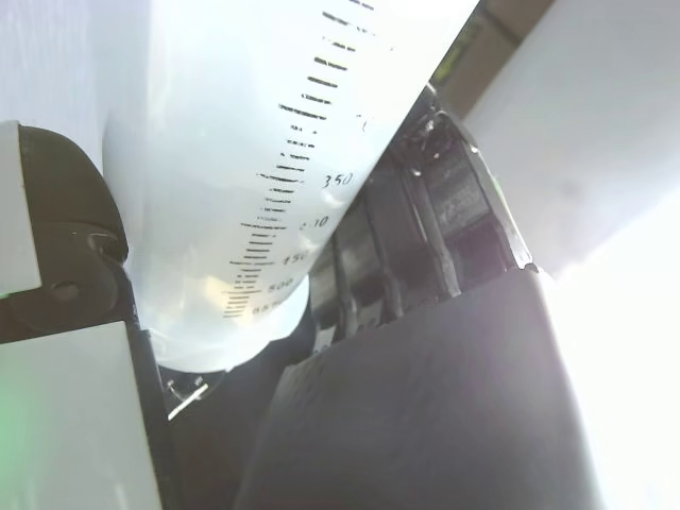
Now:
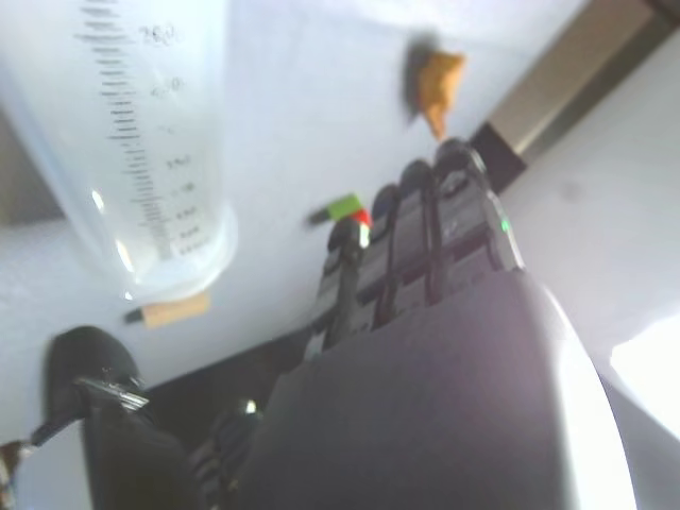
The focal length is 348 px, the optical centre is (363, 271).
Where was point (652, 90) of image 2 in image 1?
[506, 100]
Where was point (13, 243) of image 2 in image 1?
out of view
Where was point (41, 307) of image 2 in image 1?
out of view
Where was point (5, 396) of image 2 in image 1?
out of view
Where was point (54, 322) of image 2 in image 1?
out of view
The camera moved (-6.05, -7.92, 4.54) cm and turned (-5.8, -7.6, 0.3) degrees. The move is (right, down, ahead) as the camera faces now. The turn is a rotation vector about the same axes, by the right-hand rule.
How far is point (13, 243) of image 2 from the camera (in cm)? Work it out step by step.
In image 1: out of view, so can't triangulate
Estimated depth ≈ 20.1 cm
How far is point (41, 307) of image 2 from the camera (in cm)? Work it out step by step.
In image 1: out of view, so can't triangulate
Estimated depth ≈ 26.4 cm
